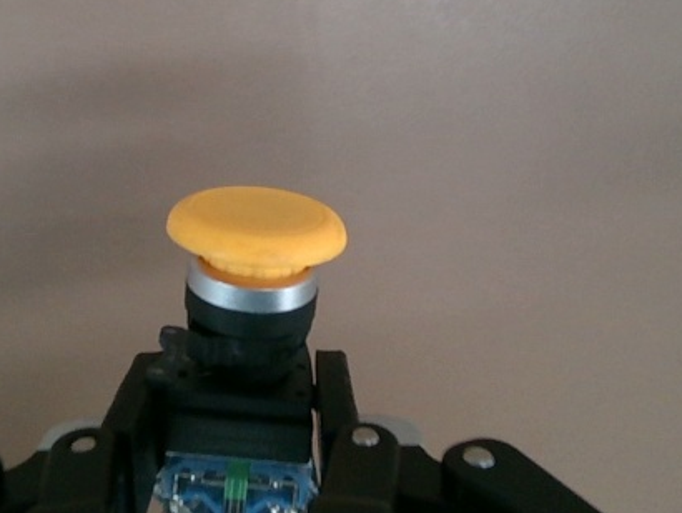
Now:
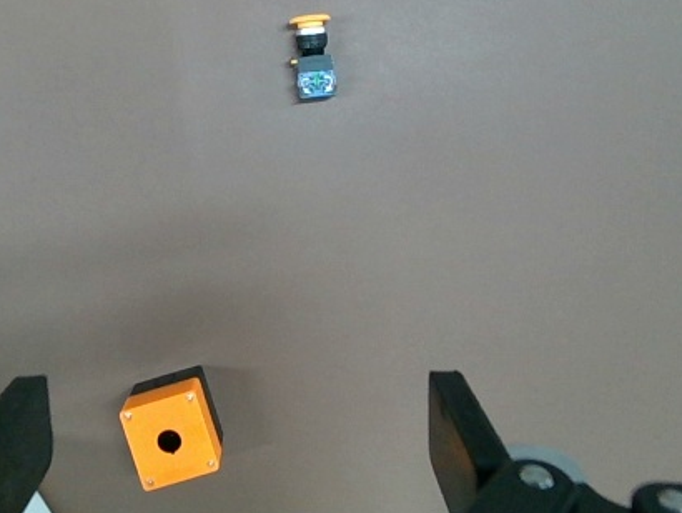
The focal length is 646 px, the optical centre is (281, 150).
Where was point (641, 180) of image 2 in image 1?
out of view
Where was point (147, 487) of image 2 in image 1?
out of view
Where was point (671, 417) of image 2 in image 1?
out of view
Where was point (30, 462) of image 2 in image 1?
on the gripper
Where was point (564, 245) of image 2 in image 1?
out of view
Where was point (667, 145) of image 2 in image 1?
out of view
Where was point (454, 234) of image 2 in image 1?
[674, 352]
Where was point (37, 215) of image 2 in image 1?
[93, 308]
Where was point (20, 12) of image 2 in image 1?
[70, 14]
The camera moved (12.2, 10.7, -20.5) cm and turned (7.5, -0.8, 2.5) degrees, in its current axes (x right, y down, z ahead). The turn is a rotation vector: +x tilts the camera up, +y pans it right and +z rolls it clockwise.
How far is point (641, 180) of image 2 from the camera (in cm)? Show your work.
In image 1: out of view, so can't triangulate
Depth ≈ 63.0 cm
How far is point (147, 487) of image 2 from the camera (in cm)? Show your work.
In image 1: out of view, so can't triangulate
Depth ≈ 58.5 cm
